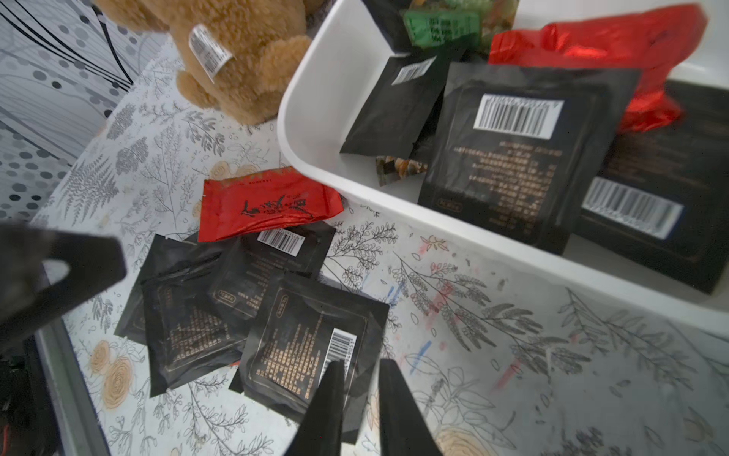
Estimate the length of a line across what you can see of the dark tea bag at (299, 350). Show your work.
Physical size: about 9.0 cm
Edges: (249, 334), (371, 374)
Apparent size = sqrt((371 - 249)^2 + (374 - 334)^2) = 128 px
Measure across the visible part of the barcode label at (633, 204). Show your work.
Physical size: about 1.6 cm
Edges: (625, 225), (639, 190)
Apparent size = sqrt((639 - 625)^2 + (225 - 190)^2) = 38 px
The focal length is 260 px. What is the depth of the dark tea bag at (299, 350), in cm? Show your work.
Depth = focal length * physical size / apparent size = 260 * 9.0 / 128 = 18.3 cm
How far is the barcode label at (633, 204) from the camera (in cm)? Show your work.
Depth = focal length * physical size / apparent size = 260 * 1.6 / 38 = 10.9 cm
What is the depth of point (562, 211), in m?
0.12
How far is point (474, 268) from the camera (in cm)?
15.7
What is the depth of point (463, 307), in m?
0.15
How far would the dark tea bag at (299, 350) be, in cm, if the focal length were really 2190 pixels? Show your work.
Depth = focal length * physical size / apparent size = 2190 * 9.0 / 128 = 154.0 cm
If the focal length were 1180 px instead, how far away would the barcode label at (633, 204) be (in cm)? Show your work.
Depth = focal length * physical size / apparent size = 1180 * 1.6 / 38 = 49.7 cm
